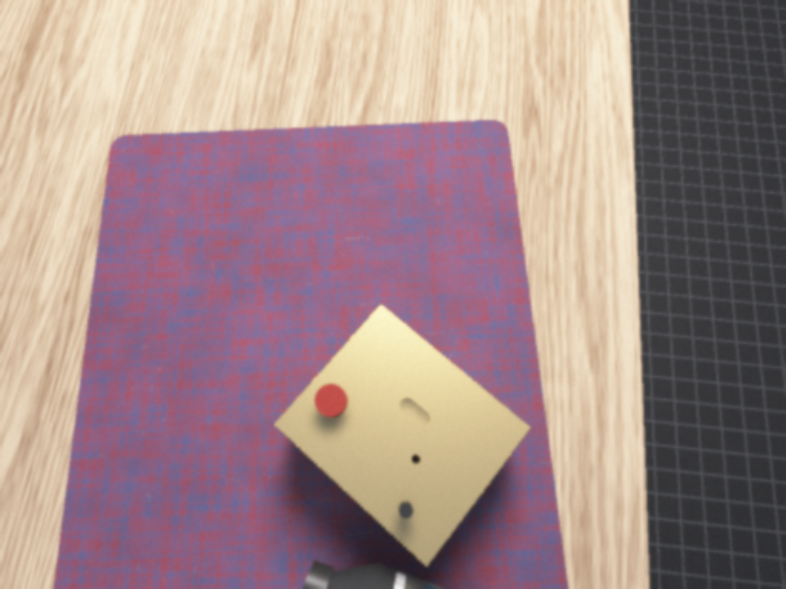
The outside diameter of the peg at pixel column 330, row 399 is 2 centimetres.
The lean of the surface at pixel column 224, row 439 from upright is 90 deg.
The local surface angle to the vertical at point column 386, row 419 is 90 deg.
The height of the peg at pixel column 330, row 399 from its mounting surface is 1 centimetre.
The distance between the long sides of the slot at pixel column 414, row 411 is 1 centimetre.
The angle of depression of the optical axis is 73 deg.
